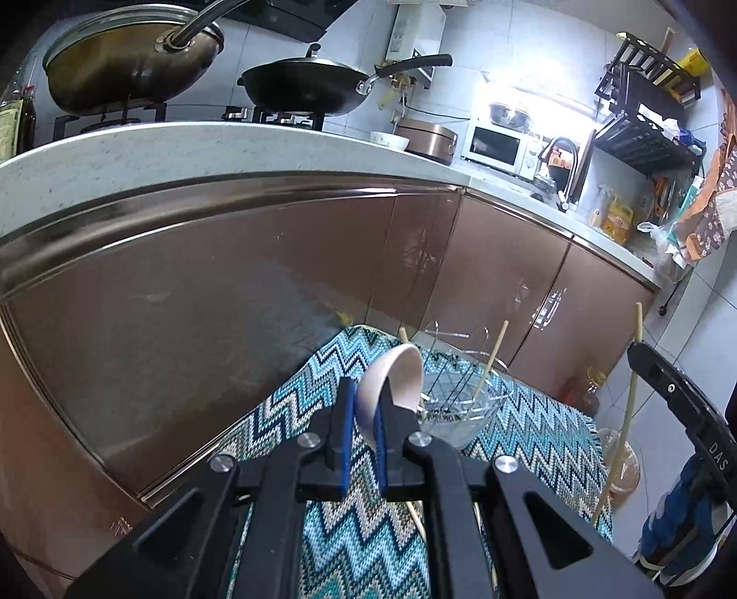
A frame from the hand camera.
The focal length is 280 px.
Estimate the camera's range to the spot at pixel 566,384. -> Approximately 97.5 centimeters.
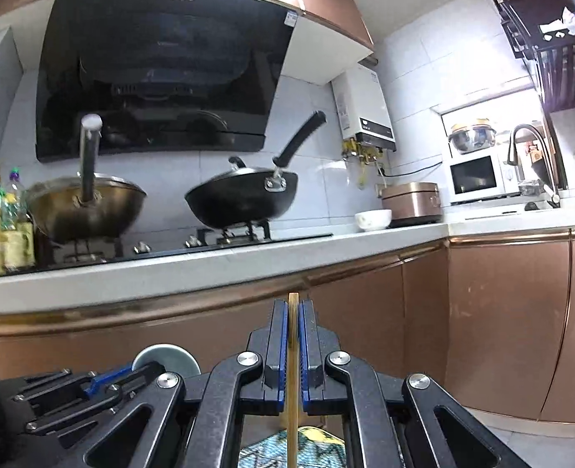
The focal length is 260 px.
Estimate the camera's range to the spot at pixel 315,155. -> Approximately 121.5 centimeters.
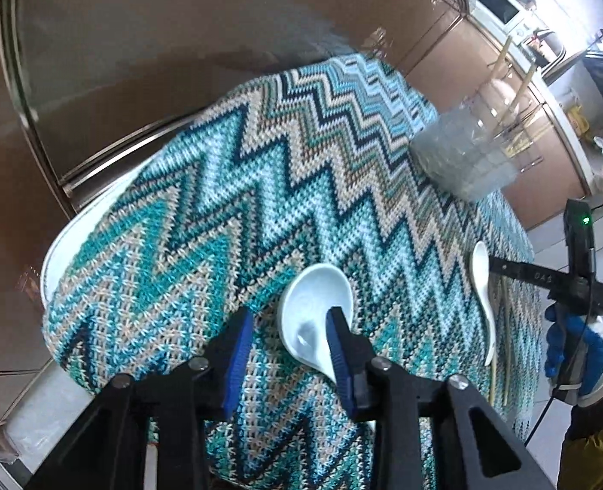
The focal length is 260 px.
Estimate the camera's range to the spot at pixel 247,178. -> Approximately 15.7 centimeters.
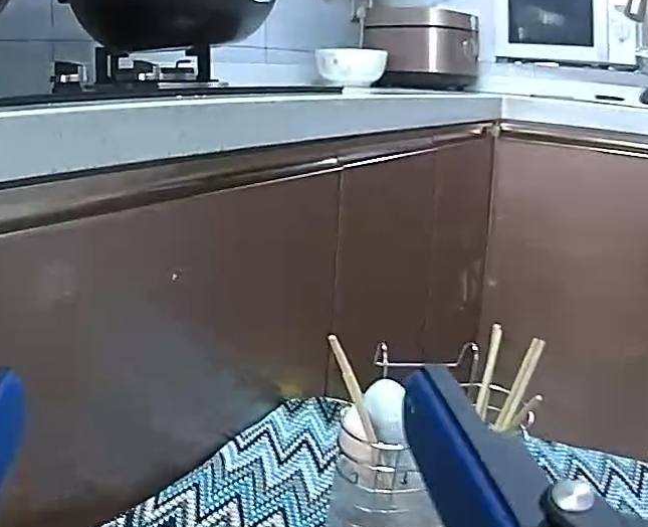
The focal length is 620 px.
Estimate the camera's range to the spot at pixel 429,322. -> Approximately 104.9 centimeters.
